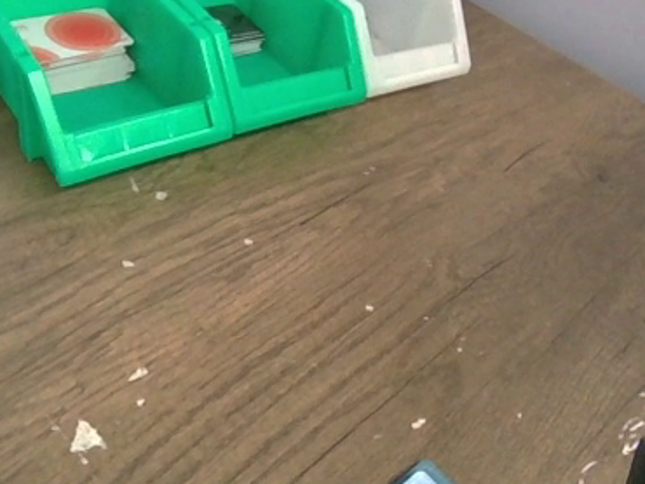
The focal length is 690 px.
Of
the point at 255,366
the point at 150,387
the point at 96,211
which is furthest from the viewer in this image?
the point at 96,211

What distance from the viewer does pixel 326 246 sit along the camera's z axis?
1.448 feet

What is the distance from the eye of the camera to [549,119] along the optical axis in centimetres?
62.0

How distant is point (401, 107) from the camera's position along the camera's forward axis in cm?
57.7

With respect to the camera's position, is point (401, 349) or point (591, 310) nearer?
point (401, 349)

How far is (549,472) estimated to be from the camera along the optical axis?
0.360 metres

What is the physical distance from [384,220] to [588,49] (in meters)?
0.421

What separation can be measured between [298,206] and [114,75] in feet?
0.582

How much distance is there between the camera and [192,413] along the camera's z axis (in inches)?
13.30

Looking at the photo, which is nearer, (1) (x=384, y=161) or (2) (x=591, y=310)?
(2) (x=591, y=310)

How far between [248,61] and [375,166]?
0.152 metres

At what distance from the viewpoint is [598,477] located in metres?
0.366

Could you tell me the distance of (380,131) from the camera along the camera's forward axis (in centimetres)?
54.5

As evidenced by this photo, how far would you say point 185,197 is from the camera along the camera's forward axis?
44.4 centimetres

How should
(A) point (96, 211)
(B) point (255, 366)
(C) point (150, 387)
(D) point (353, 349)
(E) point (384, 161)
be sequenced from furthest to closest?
(E) point (384, 161) > (A) point (96, 211) > (D) point (353, 349) > (B) point (255, 366) > (C) point (150, 387)

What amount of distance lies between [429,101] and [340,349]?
28.8 cm

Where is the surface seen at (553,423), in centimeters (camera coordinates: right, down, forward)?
(12.9, 10.2, 38.4)

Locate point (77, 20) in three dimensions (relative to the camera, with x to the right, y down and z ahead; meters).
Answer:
(-0.183, -0.166, 0.502)

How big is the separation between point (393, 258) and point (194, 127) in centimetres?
15.4

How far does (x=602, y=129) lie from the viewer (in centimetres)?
62.8

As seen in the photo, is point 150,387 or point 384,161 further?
point 384,161

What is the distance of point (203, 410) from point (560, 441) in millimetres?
195

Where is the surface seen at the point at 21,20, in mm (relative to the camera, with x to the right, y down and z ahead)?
(-218, -161, 486)
